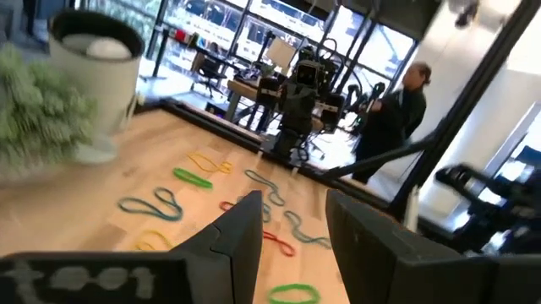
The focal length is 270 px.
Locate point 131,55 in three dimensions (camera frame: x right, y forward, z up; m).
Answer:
(-0.198, 0.382, 0.140)

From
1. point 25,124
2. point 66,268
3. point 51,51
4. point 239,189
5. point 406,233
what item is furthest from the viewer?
point 239,189

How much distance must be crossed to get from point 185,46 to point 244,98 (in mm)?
2489

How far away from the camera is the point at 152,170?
466mm

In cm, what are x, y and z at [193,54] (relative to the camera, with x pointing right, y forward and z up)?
(-111.1, 387.2, 142.4)

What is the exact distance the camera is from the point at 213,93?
391.0 cm

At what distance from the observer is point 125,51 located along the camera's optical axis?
14.81 inches

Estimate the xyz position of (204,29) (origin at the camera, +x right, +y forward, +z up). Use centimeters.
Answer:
(-95.7, 382.7, 175.4)

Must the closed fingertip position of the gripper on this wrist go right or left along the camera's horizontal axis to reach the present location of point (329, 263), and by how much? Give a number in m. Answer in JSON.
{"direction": "right", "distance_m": 0.081}

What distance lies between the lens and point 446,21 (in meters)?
3.523

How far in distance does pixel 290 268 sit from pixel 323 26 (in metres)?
3.743

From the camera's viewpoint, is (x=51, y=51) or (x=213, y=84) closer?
(x=51, y=51)

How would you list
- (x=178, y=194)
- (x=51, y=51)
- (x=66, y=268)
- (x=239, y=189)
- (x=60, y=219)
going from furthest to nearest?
(x=239, y=189) → (x=178, y=194) → (x=51, y=51) → (x=60, y=219) → (x=66, y=268)

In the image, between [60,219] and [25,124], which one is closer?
[25,124]

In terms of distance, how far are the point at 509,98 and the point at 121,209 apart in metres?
4.653

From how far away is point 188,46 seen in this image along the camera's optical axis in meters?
3.863

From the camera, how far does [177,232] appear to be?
355 millimetres

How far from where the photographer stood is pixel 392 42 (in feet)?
12.043

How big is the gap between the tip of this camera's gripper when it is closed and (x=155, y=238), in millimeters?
279

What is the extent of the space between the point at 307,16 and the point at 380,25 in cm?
99.8

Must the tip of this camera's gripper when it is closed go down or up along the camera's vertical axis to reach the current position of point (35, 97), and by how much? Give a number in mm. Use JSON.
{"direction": "up", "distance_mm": 74}

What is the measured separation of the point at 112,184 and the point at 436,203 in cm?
434.0

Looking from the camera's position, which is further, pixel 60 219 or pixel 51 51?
pixel 51 51

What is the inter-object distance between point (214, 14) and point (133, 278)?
4269 millimetres

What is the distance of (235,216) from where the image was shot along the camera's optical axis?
0.080m

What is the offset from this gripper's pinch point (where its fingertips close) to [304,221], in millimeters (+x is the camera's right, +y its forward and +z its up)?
(52, 417, -110)

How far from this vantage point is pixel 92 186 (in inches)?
14.37
